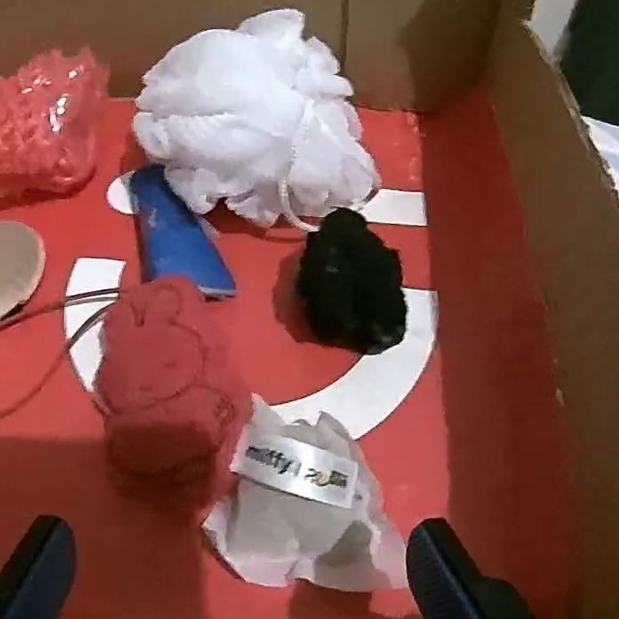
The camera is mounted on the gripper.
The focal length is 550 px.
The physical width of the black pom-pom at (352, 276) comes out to 3.3 cm.
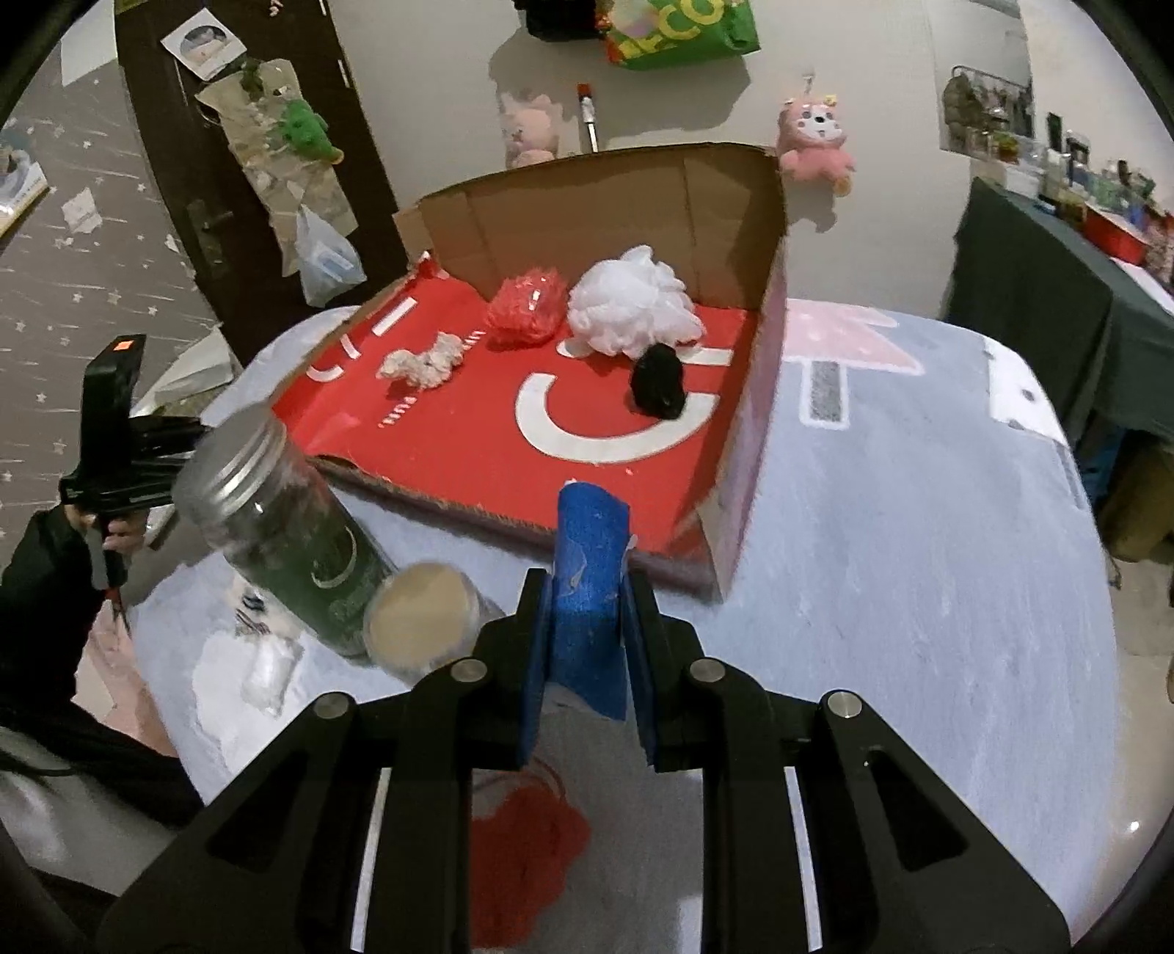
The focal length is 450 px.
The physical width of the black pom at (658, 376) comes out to 3.0 cm.
